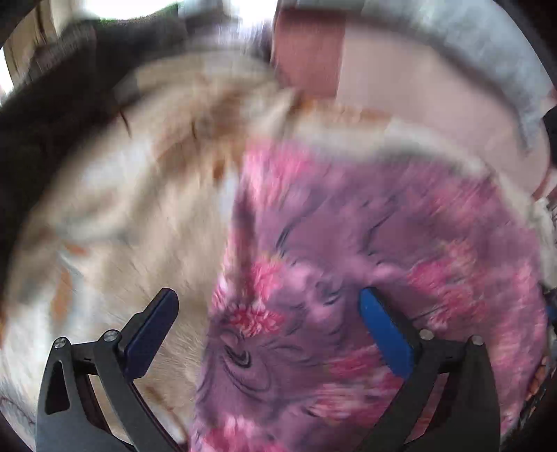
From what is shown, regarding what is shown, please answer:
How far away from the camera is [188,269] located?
11.3 cm

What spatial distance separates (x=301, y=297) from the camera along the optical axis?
10.3 centimetres

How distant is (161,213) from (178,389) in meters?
0.109

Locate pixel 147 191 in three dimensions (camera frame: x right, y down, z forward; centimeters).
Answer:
(-9.0, -2.6, 13.7)

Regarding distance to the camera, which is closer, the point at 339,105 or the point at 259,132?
the point at 259,132

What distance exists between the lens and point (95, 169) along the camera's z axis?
149 mm

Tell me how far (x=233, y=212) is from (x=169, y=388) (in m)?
0.109

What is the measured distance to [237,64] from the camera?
0.229 m

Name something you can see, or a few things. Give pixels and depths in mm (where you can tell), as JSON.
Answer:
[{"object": "cream blanket", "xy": [132, 208], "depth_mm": 129}, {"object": "purple cloth", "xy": [366, 264]}]

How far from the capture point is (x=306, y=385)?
81mm

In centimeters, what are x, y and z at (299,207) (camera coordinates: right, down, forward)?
(1.7, -1.1, 12.9)

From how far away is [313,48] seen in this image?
0.773 feet

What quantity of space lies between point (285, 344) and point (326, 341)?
2.0 centimetres

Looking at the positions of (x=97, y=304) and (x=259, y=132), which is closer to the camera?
(x=97, y=304)

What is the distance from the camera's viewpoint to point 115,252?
11.1 centimetres

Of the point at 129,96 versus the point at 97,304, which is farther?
the point at 129,96

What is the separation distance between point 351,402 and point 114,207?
0.195 meters

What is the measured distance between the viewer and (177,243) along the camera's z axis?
0.394 feet
